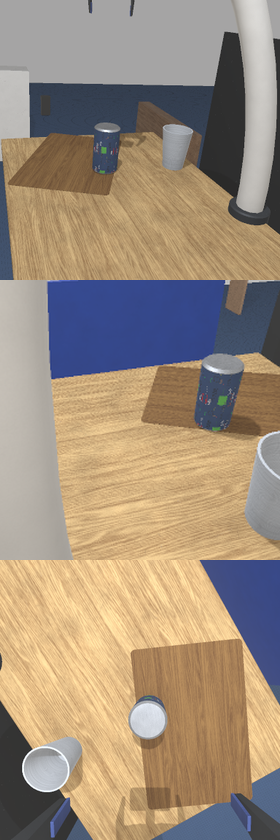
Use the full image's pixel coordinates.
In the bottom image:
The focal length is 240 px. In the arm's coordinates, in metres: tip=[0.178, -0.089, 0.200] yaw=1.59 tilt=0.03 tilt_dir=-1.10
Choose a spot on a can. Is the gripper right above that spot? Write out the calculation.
Can: pixel (148, 717)
Where the gripper would land: (153, 717)
Gap right in the picture ~ -0.010 m
Gap up in the picture ~ -0.001 m
Picture right, in the arm's axes = (cos(yaw), sin(yaw)) = (cos(1.59), sin(1.59)) = (-0.019, 1.000)
Picture up, in the arm's axes = (-sin(yaw), cos(yaw)) = (-1.000, -0.019)
Move = gap right * picture right + gap up * picture up = -0.010 * (-0.019, 1.000) + (-0.001) * (-1.000, -0.019) = (0.001, -0.010) m
New position = tip + move = (0.178, -0.089) + (0.001, -0.010) = (0.179, -0.099) m
Distance to move = sqrt(0.001**2 + (-0.010)**2) = 0.010 m
Lined up (within 0.02 m)? 0.010 < 0.02, so yes
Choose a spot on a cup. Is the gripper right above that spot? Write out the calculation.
Cup: pixel (51, 764)
Where the gripper would land: (153, 717)
Gap right in the picture ~ -0.214 m
Gap up in the picture ~ -0.110 m
Picture right, in the arm's axes = (cos(yaw), sin(yaw)) = (cos(1.59), sin(1.59)) = (-0.019, 1.000)
Picture up, in the arm's axes = (-sin(yaw), cos(yaw)) = (-1.000, -0.019)
Move = gap right * picture right + gap up * picture up = -0.214 * (-0.019, 1.000) + (-0.110) * (-1.000, -0.019) = (0.114, -0.212) m
New position = tip + move = (0.178, -0.089) + (0.114, -0.212) = (0.292, -0.301) m
Distance to move = sqrt(0.114**2 + (-0.212)**2) = 0.241 m
Lined up (within 0.02 m)? 0.241 >= 0.02, so no
